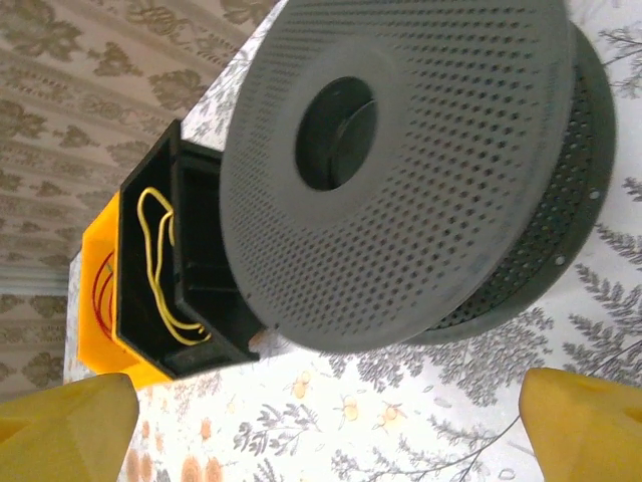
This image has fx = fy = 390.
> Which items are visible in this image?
Perforated grey spool-like object, black and yellow-orange bins, yellow and red cords, printed cloth, patterned curtain-like fabric, yellow gripper fingers
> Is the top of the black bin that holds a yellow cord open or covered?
Open
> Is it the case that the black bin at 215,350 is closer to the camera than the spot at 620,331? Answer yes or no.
No
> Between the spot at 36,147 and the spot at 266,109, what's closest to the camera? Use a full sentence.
Looking at the spot at 36,147 and the spot at 266,109, what sits nearer the lens is the spot at 266,109.
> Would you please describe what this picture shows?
A large dark grey perforated spool-like object is seen beside black and yellow-orange bins holding cords, on a surface with a leaf and floral print, with two yellow gripper fingers at the lower corners.
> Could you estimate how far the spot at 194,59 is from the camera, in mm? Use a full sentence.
The spot at 194,59 lies at roughly 402 millimetres from the camera.
